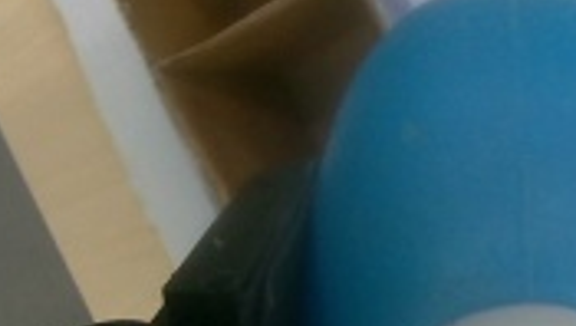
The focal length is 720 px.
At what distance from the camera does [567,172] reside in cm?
7.5

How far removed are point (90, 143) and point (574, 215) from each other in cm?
50.0

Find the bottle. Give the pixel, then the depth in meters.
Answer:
(534, 212), 0.074 meters

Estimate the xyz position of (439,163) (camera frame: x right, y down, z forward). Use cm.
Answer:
(1.7, 0.0, 8.0)

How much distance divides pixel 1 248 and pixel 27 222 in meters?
0.072

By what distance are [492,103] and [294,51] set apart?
326 millimetres

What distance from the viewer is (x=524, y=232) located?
0.073 metres

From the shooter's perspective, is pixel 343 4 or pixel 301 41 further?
pixel 301 41

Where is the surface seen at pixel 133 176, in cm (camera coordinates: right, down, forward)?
(-10.2, 0.9, 52.5)

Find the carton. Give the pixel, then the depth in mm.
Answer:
[222,44], 317 mm

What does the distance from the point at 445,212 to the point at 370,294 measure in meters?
0.012

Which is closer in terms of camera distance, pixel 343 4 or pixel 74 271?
pixel 343 4

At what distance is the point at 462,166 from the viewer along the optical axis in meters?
0.079

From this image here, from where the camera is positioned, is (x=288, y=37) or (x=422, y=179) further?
(x=288, y=37)

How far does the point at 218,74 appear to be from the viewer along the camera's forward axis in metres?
0.366

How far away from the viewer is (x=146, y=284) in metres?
0.541

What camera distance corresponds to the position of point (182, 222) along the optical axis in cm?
51.4

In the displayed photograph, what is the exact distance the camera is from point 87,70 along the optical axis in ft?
1.735

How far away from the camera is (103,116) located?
0.528 metres
